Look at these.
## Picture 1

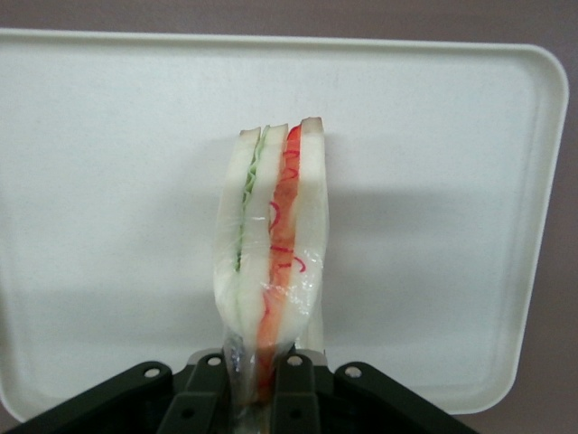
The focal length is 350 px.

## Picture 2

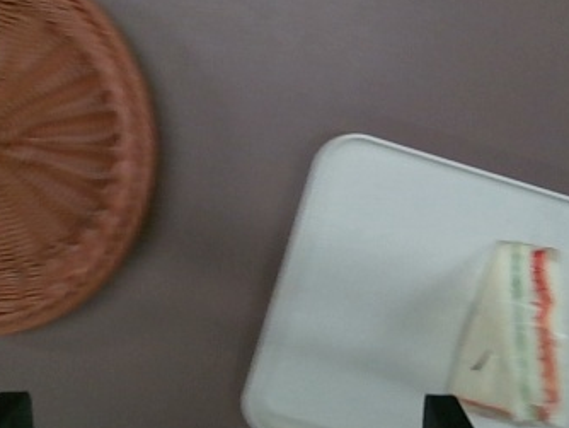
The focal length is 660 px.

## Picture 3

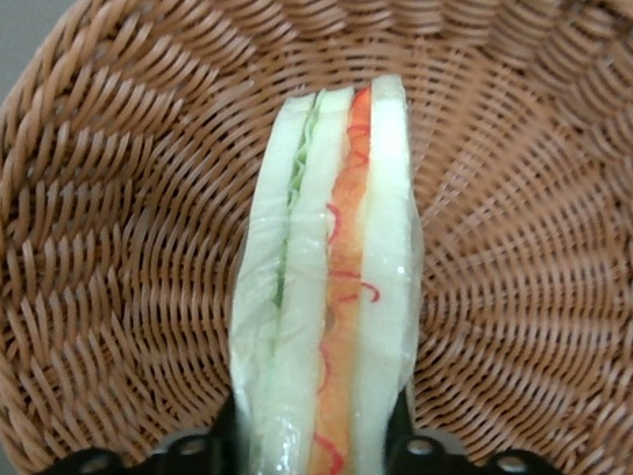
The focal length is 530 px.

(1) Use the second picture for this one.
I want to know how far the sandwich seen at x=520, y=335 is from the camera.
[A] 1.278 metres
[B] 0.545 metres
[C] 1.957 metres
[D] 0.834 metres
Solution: B
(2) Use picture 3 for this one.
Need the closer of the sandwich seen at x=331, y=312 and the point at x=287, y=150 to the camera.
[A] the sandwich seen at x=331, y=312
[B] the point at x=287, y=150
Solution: A
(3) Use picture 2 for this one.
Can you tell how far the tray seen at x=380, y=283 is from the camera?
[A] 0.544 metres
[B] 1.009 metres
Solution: A
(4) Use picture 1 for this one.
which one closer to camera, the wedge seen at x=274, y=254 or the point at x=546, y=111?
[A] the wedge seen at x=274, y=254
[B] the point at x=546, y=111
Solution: A
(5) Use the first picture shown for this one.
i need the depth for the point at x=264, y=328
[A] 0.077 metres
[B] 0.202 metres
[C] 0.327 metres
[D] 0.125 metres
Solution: D
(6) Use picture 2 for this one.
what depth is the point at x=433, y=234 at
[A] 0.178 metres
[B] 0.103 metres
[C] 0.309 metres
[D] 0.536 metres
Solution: D
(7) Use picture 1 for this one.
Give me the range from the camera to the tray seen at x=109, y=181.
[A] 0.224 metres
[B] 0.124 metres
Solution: A
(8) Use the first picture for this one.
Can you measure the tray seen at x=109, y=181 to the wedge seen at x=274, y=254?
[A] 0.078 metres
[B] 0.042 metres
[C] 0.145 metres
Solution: C
